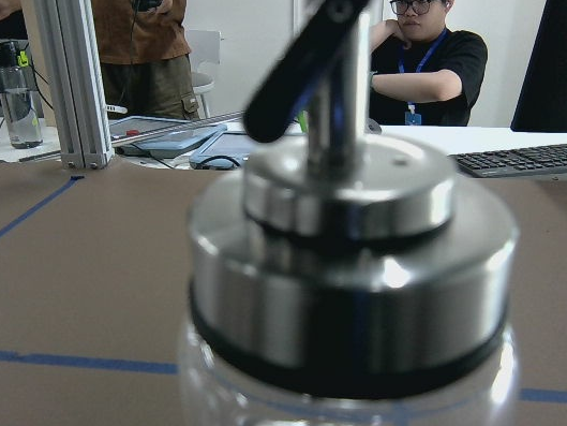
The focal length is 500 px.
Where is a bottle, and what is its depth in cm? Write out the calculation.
Location: (9, 60)
Edge pixels: (5, 42), (25, 147)
Size in pixels = sqrt((25 - 5)^2 + (147 - 42)^2) = 107 px
Actual size ≈ 23.2 cm
Depth = focal length * actual size / size in pixels = 500 * 23.2 / 107 = 108.4 cm
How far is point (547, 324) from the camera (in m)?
0.378
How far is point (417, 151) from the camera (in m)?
0.261
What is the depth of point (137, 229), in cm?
53.1
